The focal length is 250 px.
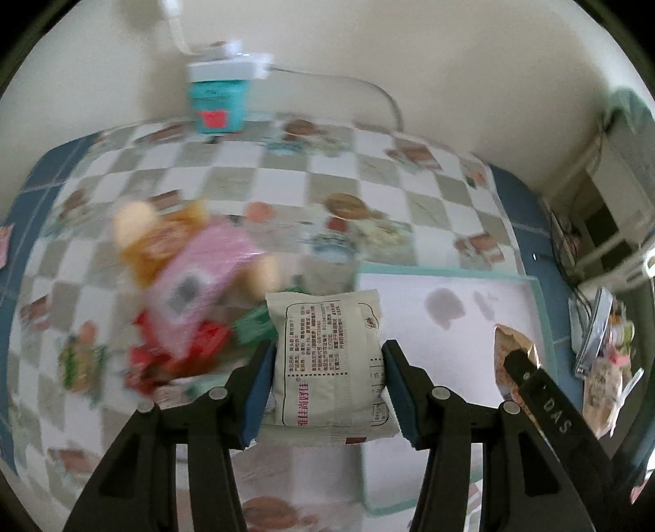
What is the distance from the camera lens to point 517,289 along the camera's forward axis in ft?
0.948

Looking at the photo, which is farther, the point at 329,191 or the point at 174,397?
the point at 329,191

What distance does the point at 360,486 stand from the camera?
0.565 feet

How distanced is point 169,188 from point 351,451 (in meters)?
0.356

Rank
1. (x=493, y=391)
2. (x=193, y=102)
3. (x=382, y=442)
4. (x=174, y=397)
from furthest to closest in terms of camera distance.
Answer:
(x=193, y=102), (x=493, y=391), (x=382, y=442), (x=174, y=397)

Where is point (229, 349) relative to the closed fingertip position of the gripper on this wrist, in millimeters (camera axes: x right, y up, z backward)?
(-85, -25, -74)

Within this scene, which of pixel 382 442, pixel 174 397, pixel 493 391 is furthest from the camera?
pixel 493 391

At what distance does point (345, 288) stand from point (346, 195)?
12.3cm

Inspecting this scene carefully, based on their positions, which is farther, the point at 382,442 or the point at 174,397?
the point at 382,442

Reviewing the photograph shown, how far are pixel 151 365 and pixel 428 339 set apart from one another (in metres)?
0.264

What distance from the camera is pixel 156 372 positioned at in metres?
0.167

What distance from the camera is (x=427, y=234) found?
0.296m

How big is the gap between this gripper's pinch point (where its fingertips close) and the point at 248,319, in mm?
89

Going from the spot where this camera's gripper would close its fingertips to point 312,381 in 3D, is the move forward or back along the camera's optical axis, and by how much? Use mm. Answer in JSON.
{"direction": "back", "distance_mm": 30}

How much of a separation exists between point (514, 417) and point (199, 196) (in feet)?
1.083

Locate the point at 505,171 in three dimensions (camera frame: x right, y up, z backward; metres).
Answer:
(0.413, 0.254, -0.431)

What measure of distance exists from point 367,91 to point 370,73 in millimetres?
35

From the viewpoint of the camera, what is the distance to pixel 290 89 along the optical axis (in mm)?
315

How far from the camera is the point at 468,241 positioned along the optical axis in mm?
306

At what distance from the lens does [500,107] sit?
0.977 feet

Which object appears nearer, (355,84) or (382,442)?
(382,442)

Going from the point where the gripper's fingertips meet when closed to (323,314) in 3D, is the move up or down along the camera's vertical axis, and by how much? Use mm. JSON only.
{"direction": "up", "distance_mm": 19}

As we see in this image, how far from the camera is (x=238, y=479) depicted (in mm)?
159

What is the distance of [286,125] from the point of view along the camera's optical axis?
0.341m

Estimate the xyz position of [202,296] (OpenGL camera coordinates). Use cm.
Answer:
(-8.6, -1.0, -16.0)

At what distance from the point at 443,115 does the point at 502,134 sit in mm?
146

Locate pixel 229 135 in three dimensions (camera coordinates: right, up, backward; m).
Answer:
(-0.146, 0.221, -0.315)
